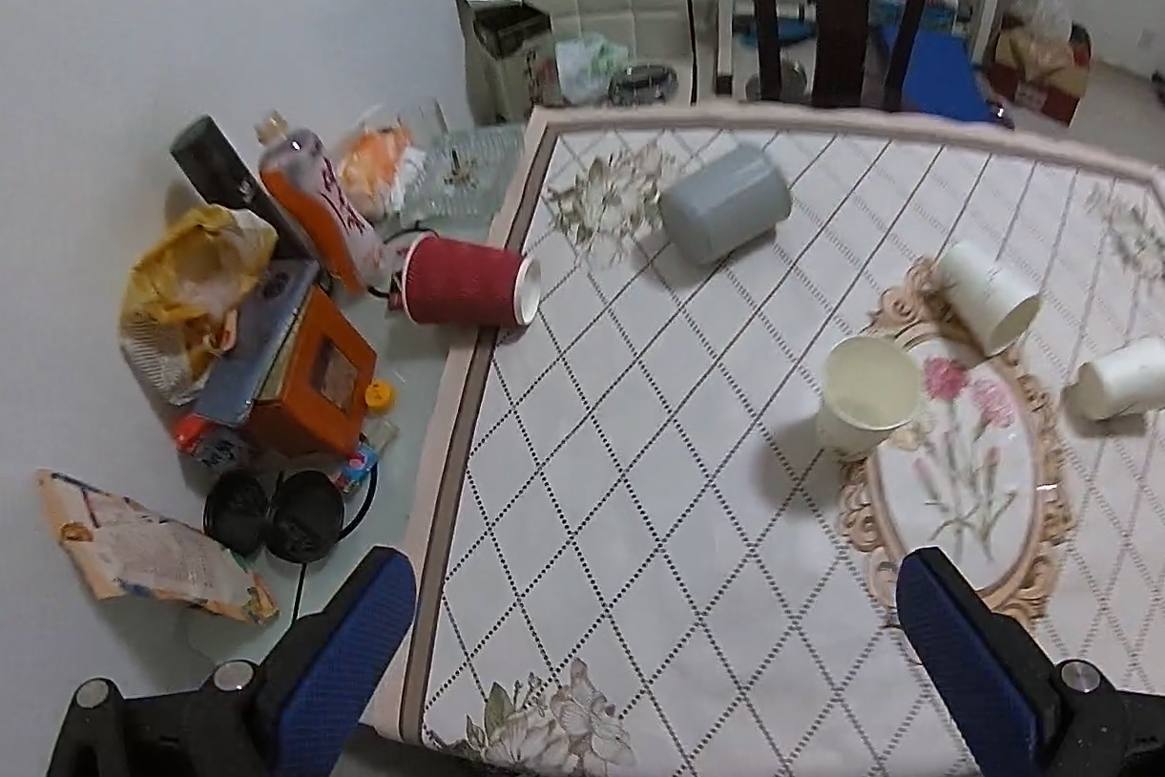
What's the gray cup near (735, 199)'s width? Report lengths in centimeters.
Something like 7.9 centimeters.
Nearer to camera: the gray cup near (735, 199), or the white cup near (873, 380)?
The white cup.
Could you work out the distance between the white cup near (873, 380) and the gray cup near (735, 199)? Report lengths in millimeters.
roughly 211 millimeters
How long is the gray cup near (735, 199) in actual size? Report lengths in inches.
Around 4.7 inches, longest side.
